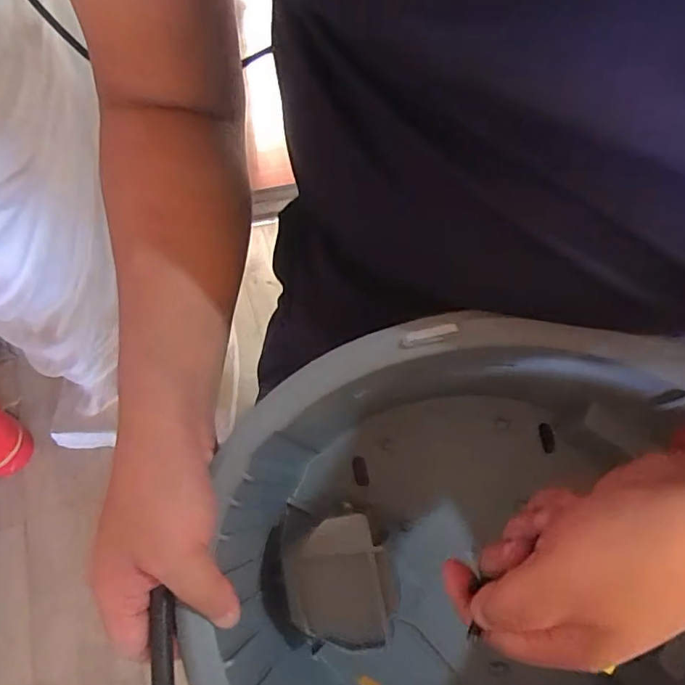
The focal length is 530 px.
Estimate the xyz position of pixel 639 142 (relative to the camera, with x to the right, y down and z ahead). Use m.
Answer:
(0.097, -0.064, 0.196)

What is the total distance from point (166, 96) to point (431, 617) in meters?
0.376

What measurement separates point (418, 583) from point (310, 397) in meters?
0.180

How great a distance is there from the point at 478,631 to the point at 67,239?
670mm

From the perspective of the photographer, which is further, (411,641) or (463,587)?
(411,641)

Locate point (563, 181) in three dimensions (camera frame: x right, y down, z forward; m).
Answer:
(0.077, -0.055, 0.205)

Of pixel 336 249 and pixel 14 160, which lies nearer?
pixel 336 249

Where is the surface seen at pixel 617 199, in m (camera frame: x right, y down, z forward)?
(0.096, -0.049, 0.206)

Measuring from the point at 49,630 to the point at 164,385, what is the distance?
971 mm

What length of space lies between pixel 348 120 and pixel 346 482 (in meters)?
0.241

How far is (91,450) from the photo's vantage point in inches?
43.45

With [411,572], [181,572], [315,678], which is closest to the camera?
[181,572]

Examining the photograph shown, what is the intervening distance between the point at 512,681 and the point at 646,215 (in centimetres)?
30.1

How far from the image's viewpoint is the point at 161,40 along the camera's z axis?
29.5 cm

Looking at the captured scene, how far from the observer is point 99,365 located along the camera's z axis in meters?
1.026

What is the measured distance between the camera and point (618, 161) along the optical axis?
0.199m

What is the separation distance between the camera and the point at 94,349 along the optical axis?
97.4 centimetres

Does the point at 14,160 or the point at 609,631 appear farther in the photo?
the point at 14,160

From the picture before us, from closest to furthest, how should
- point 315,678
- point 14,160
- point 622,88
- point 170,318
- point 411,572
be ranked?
point 622,88 < point 170,318 < point 315,678 < point 411,572 < point 14,160

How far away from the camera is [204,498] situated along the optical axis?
24.0cm

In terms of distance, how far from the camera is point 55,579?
964 millimetres

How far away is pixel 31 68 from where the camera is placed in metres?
0.529

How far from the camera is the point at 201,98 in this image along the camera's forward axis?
33.1cm
